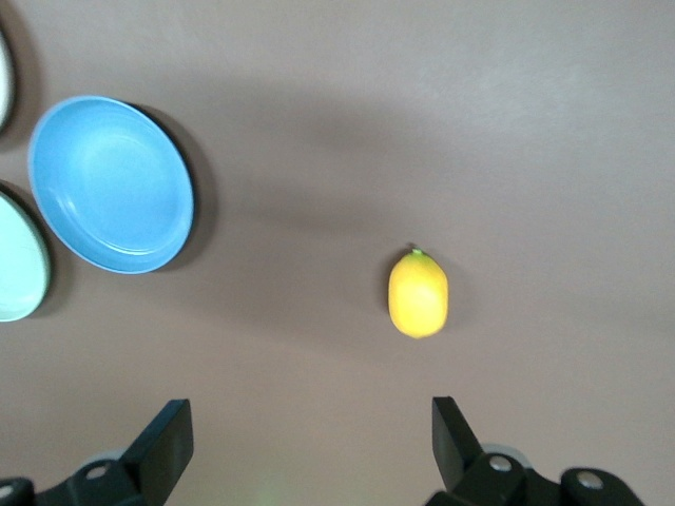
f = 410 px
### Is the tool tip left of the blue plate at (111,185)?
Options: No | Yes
No

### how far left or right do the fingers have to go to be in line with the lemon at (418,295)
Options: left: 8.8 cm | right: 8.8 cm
right: 8.8 cm

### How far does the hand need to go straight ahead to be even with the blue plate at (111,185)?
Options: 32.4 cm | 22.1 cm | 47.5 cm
32.4 cm

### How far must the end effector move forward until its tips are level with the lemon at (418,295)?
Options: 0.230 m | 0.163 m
0.230 m

